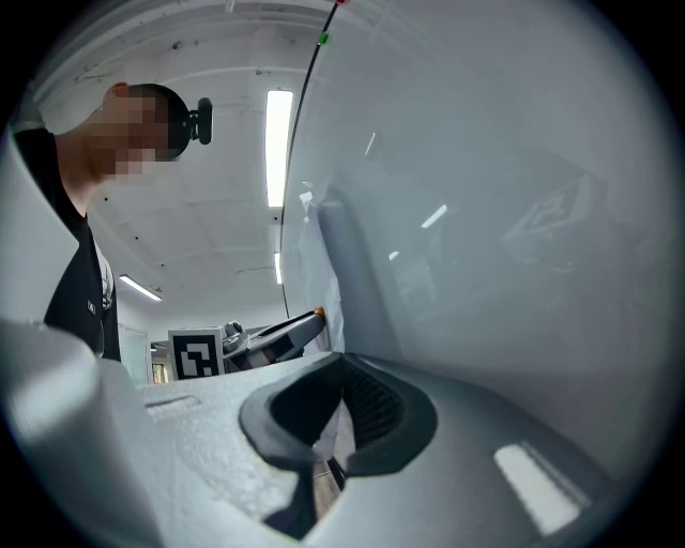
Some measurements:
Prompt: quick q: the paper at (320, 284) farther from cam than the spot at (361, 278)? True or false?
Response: True.

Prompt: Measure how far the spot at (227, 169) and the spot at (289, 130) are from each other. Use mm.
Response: roughly 1683 millimeters

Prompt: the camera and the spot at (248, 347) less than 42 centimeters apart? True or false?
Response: True.

